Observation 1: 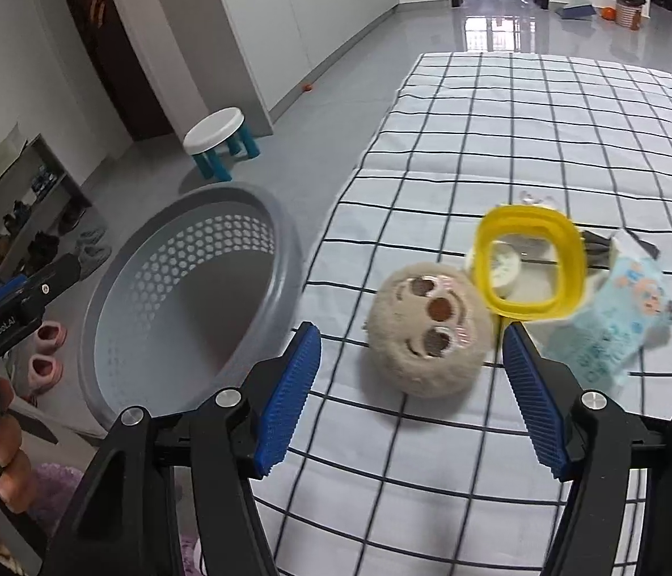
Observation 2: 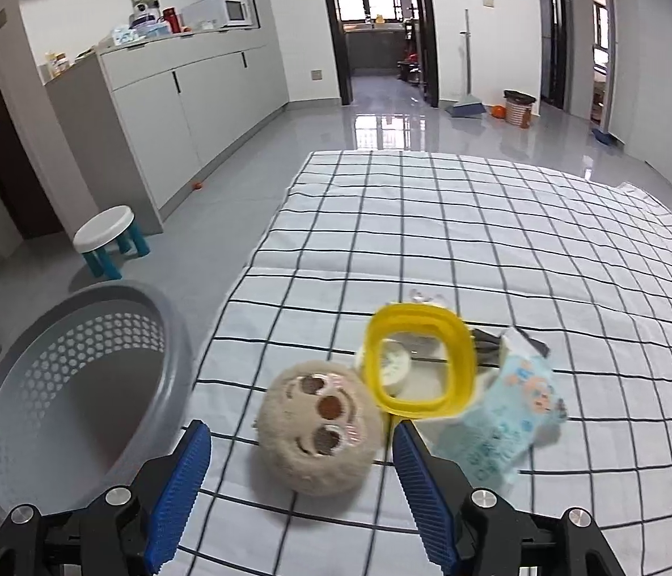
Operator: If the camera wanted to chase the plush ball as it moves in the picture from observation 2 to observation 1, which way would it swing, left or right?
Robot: right
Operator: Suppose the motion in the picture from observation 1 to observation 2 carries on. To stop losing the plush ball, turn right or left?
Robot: left
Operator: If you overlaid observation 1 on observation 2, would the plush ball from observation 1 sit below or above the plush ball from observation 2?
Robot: above
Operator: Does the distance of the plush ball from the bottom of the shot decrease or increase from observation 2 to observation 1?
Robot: increase
